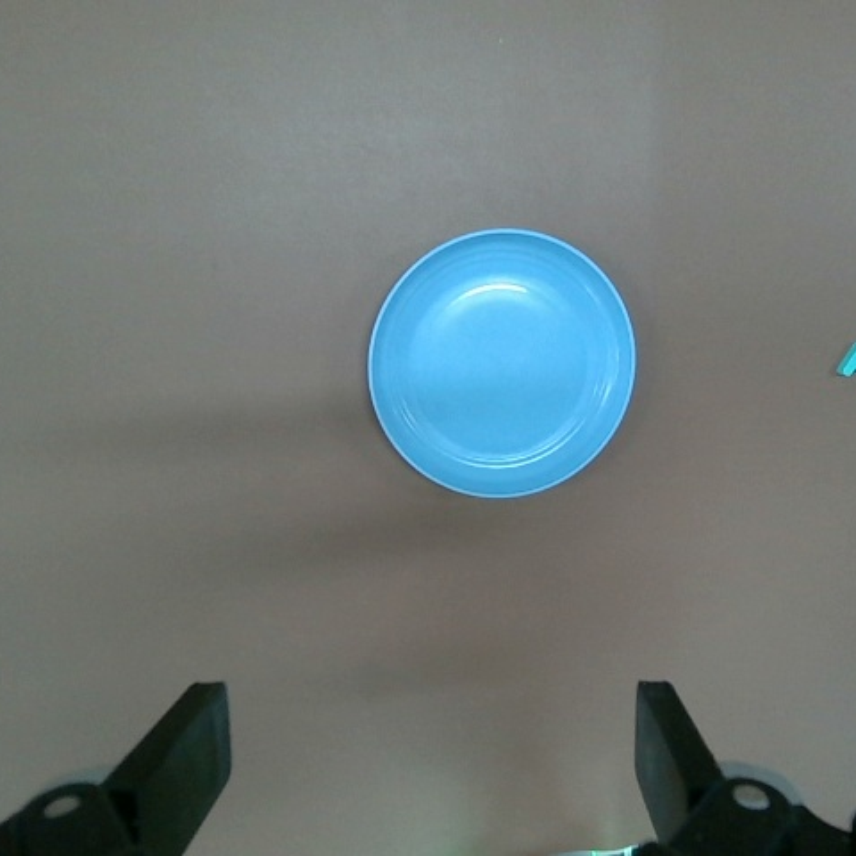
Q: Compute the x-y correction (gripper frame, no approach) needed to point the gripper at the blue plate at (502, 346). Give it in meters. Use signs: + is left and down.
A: (-0.028, -0.097)
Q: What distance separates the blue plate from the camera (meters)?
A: 0.521
